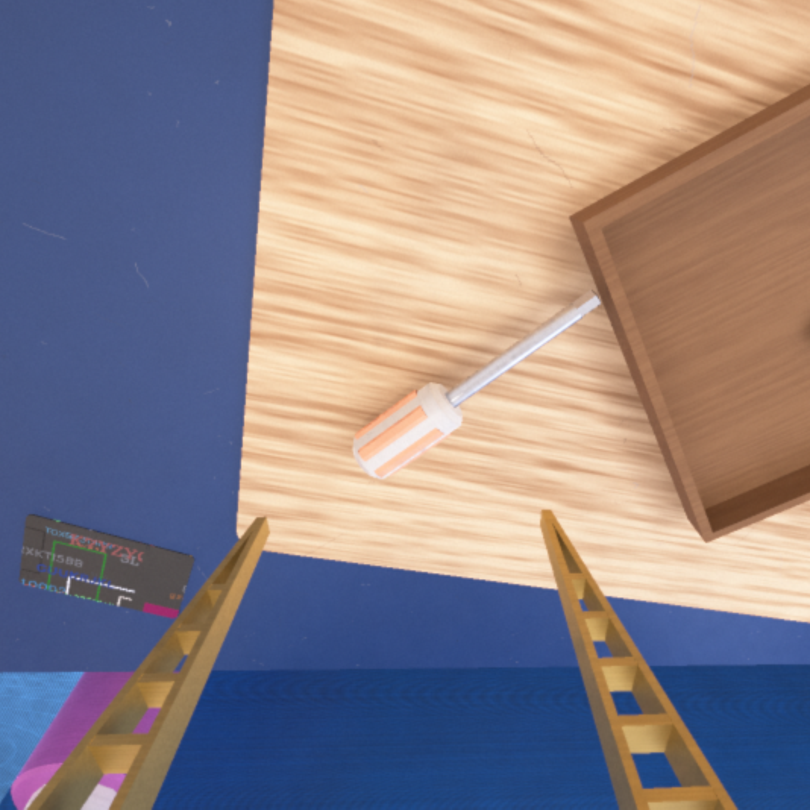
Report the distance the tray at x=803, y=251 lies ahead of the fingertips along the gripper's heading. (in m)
0.113 m
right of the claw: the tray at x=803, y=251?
Yes
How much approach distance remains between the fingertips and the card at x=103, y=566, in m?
0.107 m
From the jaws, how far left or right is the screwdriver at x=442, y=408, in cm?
1.1 cm right
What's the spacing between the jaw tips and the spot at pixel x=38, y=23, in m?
0.211 m
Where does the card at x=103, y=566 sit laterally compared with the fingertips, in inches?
7.1 in left
